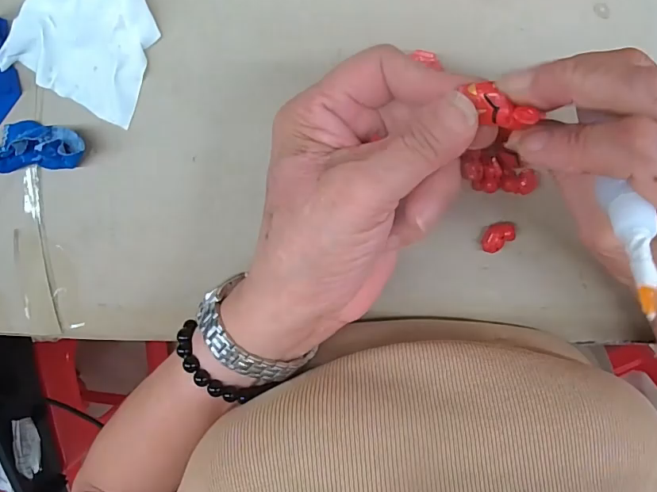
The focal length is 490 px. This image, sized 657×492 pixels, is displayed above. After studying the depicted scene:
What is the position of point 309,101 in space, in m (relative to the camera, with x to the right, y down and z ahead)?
(-0.008, -0.055, 0.180)

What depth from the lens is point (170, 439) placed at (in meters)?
0.226

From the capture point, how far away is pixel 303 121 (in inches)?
7.11

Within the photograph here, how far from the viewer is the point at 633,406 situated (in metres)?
0.188

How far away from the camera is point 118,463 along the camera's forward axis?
0.807ft

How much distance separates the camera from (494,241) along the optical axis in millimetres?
258

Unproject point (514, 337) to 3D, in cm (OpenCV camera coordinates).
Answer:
(10.5, 5.1, 25.9)

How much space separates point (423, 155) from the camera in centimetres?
17.1

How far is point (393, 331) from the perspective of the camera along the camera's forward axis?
269mm

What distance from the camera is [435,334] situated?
26.8 centimetres

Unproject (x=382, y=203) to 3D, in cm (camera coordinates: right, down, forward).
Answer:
(1.9, -1.5, 17.0)

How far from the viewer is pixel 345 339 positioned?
0.874 feet
